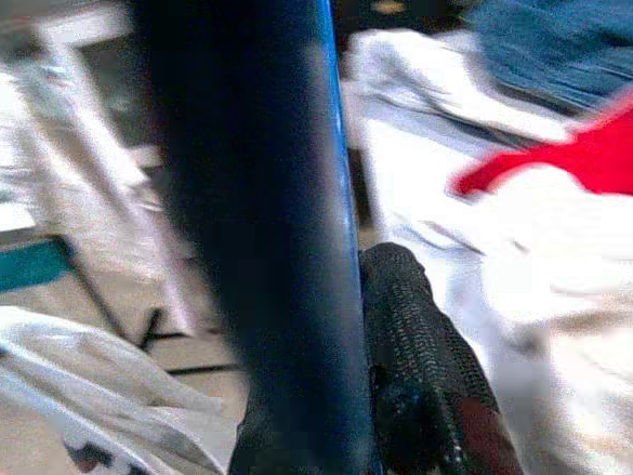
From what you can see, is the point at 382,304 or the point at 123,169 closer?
the point at 382,304

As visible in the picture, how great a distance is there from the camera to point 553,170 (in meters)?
0.248

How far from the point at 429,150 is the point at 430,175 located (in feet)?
0.153

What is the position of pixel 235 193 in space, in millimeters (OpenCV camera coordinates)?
(-9, -5, 48)

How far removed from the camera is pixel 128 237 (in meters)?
0.818

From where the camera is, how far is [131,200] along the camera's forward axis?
0.772m

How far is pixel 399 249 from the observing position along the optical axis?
8.5 centimetres

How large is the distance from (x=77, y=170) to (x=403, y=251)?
833 mm

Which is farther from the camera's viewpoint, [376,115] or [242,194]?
[376,115]

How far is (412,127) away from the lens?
43.2 cm

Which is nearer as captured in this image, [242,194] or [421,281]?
[242,194]

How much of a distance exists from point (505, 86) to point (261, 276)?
0.401m

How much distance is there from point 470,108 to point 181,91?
1.349 feet

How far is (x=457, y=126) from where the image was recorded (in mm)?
419

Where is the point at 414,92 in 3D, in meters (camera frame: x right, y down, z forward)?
(0.108, -0.159, 0.471)

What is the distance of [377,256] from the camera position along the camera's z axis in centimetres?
8.2

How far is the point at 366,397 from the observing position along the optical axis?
6.3 centimetres

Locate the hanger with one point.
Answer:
(259,197)
